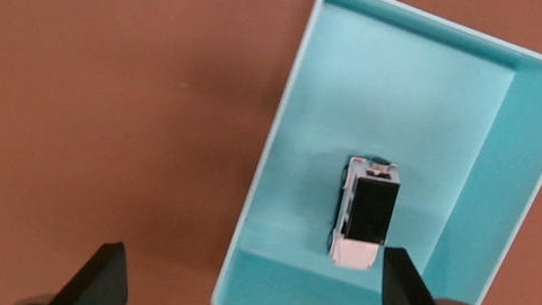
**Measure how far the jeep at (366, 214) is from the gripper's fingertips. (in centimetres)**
29.2 cm

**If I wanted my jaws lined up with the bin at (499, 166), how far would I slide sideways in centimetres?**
22.6 cm right

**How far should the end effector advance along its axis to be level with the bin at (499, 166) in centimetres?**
26.6 cm

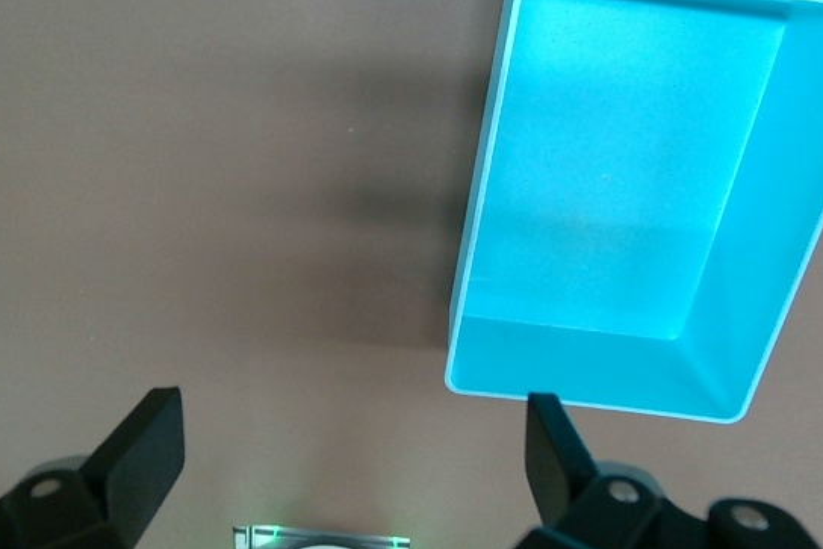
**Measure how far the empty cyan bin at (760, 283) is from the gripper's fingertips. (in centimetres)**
40.4 cm

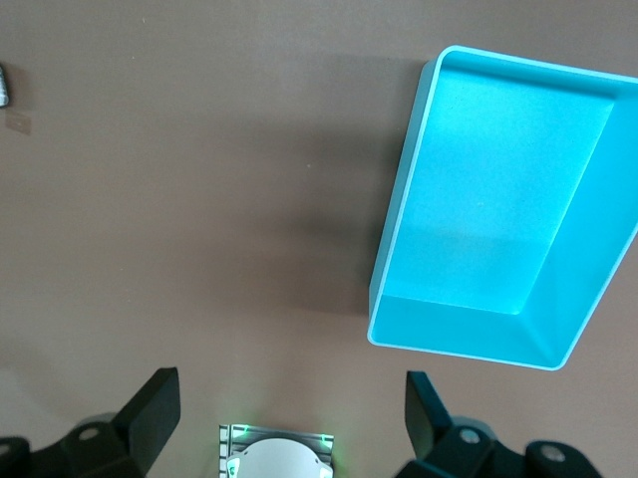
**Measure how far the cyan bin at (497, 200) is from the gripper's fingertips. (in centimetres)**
40.4 cm

